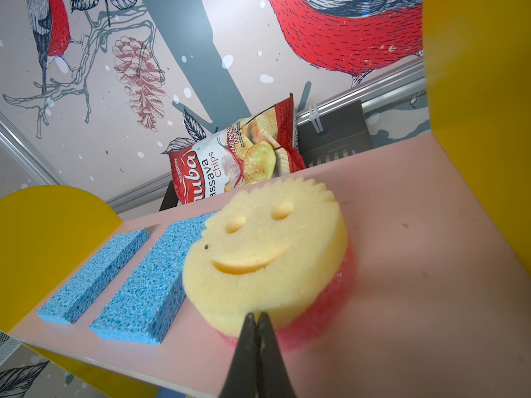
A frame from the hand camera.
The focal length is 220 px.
What's the round smiley sponge's width?
[A] 202 millimeters [B] 93 millimeters
B
depth of the round smiley sponge
[A] 195 millimeters [B] 118 millimeters [C] 72 millimeters
B
